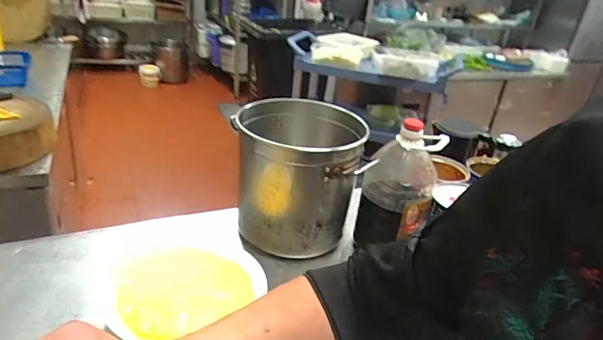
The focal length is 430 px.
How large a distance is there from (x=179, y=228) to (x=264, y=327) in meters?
0.760

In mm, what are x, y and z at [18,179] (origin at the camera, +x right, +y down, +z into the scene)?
(-821, 27, 1244)

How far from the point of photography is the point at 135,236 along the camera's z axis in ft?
3.429

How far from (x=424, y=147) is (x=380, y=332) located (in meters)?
0.629

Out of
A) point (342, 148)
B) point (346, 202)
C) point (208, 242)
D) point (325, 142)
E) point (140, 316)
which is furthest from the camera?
point (325, 142)

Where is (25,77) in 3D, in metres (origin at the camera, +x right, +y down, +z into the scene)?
(-1.286, -0.430, 1.993)

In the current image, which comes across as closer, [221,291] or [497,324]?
[497,324]

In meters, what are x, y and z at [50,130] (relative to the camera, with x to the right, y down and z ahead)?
(-0.822, -0.130, 1.403)

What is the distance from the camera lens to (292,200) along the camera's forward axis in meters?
0.933

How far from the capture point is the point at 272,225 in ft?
3.185

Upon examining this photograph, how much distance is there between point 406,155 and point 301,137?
33.2cm

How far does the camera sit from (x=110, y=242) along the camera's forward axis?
1008mm

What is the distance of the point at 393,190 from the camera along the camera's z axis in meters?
1.004

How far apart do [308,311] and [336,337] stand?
0.038m

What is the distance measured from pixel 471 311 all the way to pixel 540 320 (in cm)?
4.0

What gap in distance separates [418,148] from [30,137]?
1129 mm

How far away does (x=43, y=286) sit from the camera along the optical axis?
0.859 meters

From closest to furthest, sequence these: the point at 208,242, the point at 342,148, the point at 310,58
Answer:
1. the point at 342,148
2. the point at 208,242
3. the point at 310,58

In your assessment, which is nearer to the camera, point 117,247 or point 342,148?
point 342,148

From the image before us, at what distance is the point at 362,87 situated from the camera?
113.07 inches

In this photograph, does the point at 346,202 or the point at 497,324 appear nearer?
the point at 497,324

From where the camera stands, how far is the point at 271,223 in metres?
0.968

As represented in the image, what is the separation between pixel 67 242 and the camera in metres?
0.973
